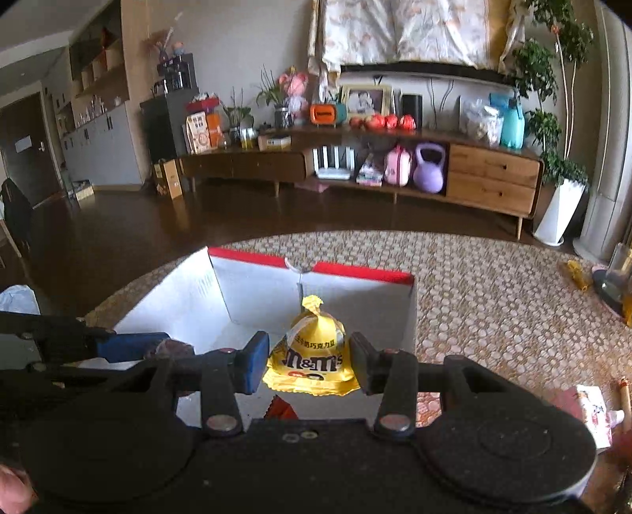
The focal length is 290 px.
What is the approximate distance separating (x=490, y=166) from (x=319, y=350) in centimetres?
145.4

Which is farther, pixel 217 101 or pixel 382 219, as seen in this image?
pixel 217 101

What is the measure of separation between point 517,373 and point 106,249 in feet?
7.082

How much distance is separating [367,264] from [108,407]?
39.5 cm

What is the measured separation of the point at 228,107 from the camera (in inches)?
77.12

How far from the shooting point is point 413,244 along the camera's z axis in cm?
45.4

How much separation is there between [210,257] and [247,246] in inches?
8.12

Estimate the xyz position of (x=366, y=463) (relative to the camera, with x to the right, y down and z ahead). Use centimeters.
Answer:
(1.1, 3.7, 4.7)

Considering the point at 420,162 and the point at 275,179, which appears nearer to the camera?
the point at 420,162

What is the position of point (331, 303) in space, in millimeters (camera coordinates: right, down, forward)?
(18, 30, 265)

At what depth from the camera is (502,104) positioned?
112.5cm

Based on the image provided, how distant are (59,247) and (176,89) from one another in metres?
1.662

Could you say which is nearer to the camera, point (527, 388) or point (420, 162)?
point (527, 388)

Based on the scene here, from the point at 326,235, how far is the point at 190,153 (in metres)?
1.987

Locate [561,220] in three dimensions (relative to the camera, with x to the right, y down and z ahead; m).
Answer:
(1.287, -0.258, 1.095)

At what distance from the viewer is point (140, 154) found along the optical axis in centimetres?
234.0

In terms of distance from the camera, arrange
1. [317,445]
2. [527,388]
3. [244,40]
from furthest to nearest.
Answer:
[244,40]
[527,388]
[317,445]

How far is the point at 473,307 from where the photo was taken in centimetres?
32.8

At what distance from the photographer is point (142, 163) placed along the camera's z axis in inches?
94.39

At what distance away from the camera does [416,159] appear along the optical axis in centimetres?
140.5

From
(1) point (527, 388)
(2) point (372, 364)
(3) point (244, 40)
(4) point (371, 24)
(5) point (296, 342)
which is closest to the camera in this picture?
(2) point (372, 364)

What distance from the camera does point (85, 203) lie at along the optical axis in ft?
9.111

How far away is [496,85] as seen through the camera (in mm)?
1132
